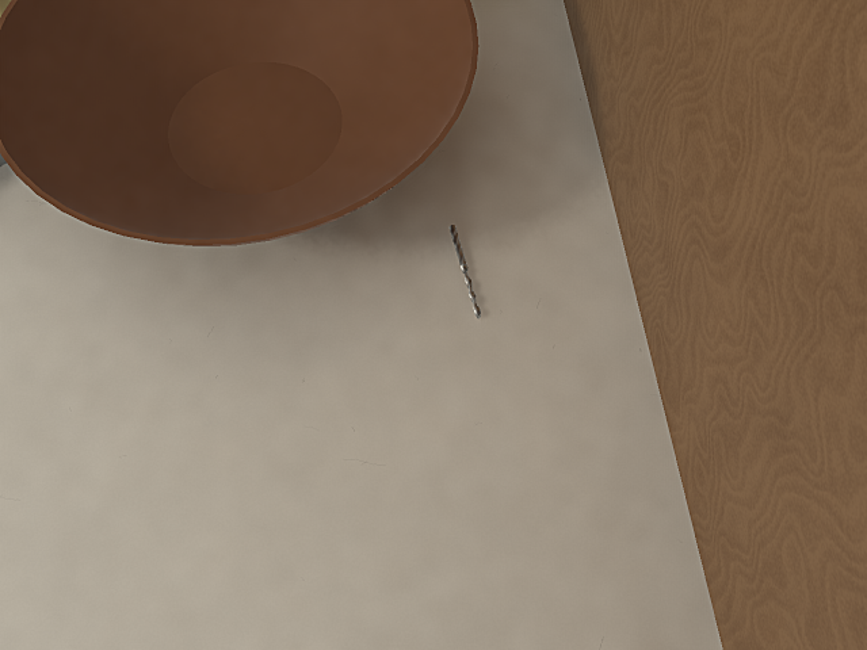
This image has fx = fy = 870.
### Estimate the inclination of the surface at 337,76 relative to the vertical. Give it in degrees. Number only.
57

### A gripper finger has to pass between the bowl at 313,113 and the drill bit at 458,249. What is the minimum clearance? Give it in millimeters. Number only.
42

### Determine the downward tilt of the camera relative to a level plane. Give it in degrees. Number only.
61

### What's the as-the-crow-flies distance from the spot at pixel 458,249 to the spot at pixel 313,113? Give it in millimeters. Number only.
114

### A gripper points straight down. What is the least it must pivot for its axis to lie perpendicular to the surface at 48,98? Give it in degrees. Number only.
42

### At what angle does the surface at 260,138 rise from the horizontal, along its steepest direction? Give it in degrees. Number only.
0

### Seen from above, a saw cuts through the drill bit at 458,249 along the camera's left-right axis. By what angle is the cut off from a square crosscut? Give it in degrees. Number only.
13

